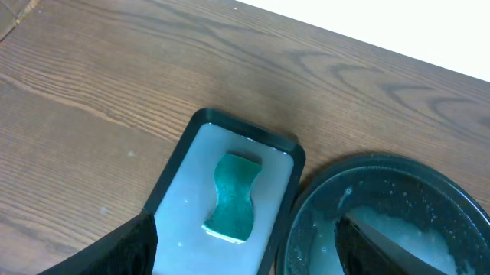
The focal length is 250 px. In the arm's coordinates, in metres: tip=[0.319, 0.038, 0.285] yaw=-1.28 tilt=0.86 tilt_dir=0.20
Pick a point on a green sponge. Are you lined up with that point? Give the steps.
Green sponge: pixel (228, 224)
Where the gripper would land, going straight down: (225, 236)
Gap right in the image ≈ 0.004 m
Gap up in the image ≈ 0.016 m
Image right, in the arm's axes = (cos(yaw), sin(yaw)) = (cos(-1.28), sin(-1.28)) = (0.287, -0.958)
Image up, in the arm's axes = (-sin(yaw), cos(yaw)) = (0.958, 0.287)
Move = gap right × image right + gap up × image up = 0.004 × (0.287, -0.958) + 0.016 × (0.958, 0.287) = (0.016, 0.001) m
Goal = tip + move = (0.319, 0.038) + (0.016, 0.001) = (0.335, 0.039) m
Length of the move = √(0.016² + 0.001²) = 0.016 m
Lined up (within 0.02 m)? 0.016 < 0.02, so yes
